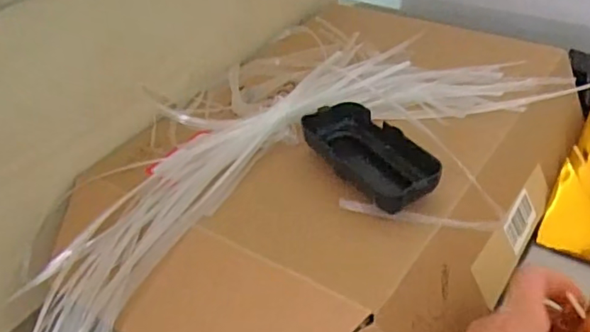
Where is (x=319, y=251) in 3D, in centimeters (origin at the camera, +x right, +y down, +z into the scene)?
(1.6, 5.4, 33.6)

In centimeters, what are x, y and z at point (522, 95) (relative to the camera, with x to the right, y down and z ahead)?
(18.7, -5.7, 44.5)

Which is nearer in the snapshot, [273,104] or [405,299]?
[405,299]

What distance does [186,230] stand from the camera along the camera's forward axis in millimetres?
361

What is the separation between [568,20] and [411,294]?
1.447 feet

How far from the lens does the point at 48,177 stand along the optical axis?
415mm

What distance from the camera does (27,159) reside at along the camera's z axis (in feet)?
1.315

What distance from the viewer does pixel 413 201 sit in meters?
0.343

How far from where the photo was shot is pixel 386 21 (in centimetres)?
57.6

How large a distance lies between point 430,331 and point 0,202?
30.8cm

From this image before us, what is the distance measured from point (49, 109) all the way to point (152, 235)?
0.382ft

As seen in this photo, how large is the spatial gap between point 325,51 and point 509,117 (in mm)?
172

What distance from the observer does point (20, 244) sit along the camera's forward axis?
0.408 meters

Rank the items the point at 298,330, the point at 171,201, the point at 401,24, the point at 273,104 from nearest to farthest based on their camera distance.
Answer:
the point at 298,330 < the point at 171,201 < the point at 273,104 < the point at 401,24

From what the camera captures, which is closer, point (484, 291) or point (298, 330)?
point (298, 330)

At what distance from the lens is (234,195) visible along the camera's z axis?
1.232ft

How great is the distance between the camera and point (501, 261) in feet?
1.251

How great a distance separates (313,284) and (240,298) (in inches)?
1.80

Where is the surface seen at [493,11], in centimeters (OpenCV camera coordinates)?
(23.6, -18.1, 65.5)

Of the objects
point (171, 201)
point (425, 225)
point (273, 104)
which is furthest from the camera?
point (273, 104)

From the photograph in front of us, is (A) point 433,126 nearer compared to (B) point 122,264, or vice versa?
(B) point 122,264

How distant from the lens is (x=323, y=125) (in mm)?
399
